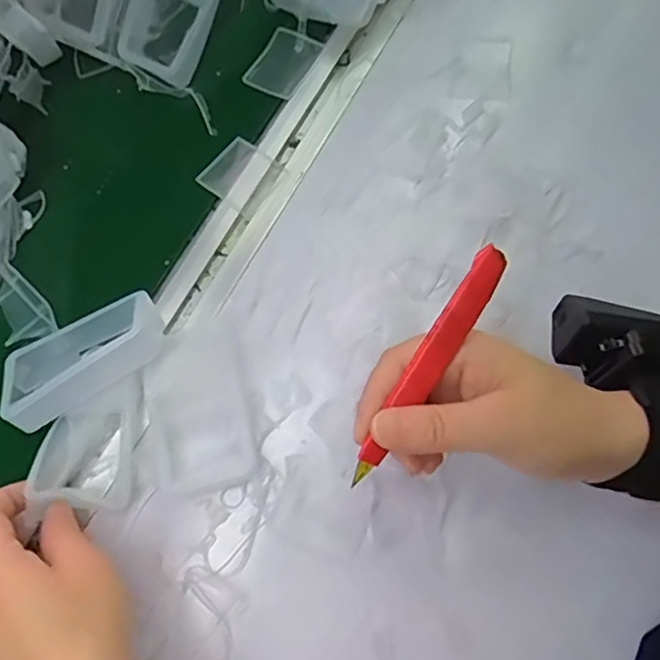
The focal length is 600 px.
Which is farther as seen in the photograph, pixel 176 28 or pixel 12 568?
pixel 176 28

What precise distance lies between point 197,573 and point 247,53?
36.5cm

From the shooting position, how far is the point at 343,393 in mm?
353

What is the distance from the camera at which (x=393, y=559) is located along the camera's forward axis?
32.5 cm

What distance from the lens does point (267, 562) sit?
1.085 ft

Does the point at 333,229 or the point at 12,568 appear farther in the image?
the point at 333,229

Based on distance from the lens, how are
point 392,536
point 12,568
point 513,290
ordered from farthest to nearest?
1. point 513,290
2. point 392,536
3. point 12,568

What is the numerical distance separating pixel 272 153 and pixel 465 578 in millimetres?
296

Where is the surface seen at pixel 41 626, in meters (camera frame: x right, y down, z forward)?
(-0.121, 0.124, 0.253)

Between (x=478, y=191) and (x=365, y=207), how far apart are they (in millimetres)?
75

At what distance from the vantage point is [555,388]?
0.26 m

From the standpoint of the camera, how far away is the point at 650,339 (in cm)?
29.5

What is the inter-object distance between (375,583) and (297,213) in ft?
0.76

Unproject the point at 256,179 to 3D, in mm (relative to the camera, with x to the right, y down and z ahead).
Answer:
(-50, -103, 412)

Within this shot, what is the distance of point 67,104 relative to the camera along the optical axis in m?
0.46

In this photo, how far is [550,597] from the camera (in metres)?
0.32

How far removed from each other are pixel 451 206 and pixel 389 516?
19.8cm

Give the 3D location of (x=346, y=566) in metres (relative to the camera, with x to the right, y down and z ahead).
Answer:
(0.009, 0.128, 0.325)

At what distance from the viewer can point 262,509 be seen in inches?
13.29

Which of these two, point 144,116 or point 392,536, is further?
point 144,116

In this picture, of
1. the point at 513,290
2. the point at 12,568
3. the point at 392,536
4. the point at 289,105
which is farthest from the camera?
the point at 289,105

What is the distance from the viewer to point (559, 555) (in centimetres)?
32.6

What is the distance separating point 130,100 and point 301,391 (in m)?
0.27
